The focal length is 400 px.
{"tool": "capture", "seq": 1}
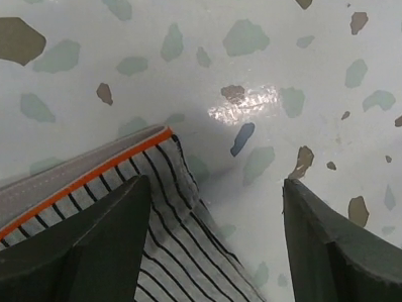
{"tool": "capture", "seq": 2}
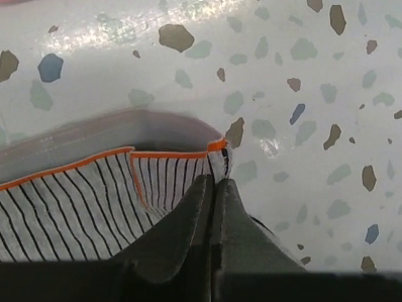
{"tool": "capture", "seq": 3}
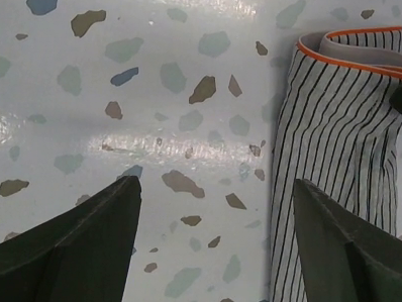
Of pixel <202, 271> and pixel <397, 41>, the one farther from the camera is pixel <202, 271>.
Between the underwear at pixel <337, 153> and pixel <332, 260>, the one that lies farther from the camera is the underwear at pixel <337, 153>.
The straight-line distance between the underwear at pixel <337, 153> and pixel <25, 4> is 197 mm.
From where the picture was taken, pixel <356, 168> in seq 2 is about 283 mm away.
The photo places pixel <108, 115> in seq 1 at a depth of 154 mm.
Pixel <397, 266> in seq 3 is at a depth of 68 mm.
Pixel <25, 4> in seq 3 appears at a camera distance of 193 mm.
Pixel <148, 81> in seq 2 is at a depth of 232 mm.
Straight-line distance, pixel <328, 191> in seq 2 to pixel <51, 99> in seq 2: 192 mm.
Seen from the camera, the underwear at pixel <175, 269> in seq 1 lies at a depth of 181 mm.
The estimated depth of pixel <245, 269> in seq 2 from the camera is 34 mm.
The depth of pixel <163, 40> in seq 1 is 150 mm.
